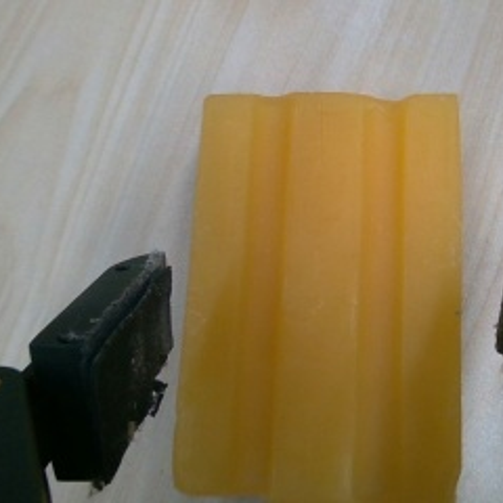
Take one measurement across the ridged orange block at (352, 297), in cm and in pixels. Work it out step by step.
Actual size ~ 6.9 cm
Edge pixels: (187, 297), (460, 297)
Size in pixels = 460 - 187 = 273 px
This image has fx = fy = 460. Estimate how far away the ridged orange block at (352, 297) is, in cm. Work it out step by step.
Distance = focal length * actual size / size in pixels = 460 * 6.9 / 273 = 11.6 cm
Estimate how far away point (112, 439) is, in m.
0.071
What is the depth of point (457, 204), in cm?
11.5
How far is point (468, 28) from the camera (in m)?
0.156
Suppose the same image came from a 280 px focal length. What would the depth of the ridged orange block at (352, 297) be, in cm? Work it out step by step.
Distance = focal length * actual size / size in pixels = 280 * 6.9 / 273 = 7.1 cm
